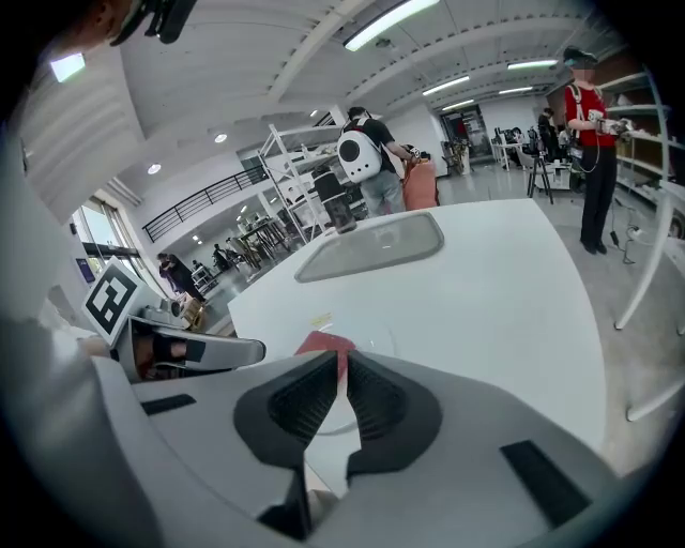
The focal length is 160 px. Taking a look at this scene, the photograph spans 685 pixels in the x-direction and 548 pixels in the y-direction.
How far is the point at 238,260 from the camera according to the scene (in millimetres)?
4104

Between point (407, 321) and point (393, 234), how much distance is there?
0.27 meters

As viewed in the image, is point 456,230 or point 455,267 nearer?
point 455,267

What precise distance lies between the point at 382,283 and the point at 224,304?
9.449 ft

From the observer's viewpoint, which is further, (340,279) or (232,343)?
(340,279)

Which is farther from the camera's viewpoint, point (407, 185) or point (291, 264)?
point (407, 185)

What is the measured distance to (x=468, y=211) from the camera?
0.33 m

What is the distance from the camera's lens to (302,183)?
175.0cm

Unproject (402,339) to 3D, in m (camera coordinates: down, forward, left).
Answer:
(0.074, 0.161, -0.066)

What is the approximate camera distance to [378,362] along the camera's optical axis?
0.278 ft

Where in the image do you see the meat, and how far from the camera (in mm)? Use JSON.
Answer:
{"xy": [322, 343], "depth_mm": 173}

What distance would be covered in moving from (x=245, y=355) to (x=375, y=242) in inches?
14.10

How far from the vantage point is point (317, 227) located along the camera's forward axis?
7.165ft

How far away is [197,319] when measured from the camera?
1998 millimetres

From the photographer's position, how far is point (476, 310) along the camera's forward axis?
0.14 m

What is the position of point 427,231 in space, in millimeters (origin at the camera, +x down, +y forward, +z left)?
(-88, 328, -190)

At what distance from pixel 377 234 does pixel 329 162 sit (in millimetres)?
2395

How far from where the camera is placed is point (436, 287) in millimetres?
200
